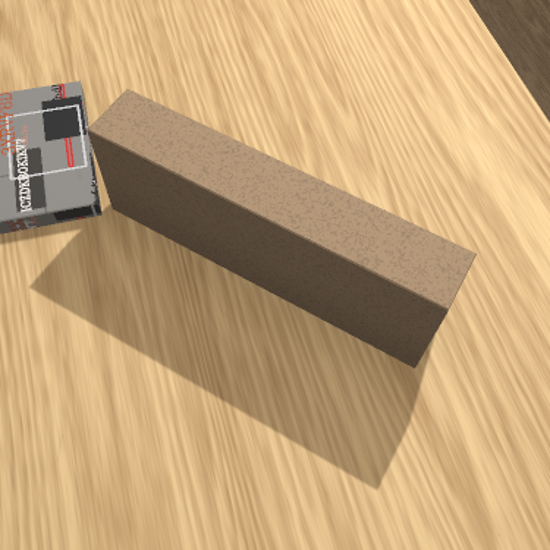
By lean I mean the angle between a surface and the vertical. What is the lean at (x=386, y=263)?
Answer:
90°
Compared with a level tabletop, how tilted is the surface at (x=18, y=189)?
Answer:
0°
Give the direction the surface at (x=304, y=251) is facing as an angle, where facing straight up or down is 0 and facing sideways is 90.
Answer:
90°
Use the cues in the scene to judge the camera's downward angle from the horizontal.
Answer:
61°
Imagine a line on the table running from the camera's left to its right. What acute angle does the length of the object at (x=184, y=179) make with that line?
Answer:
30°
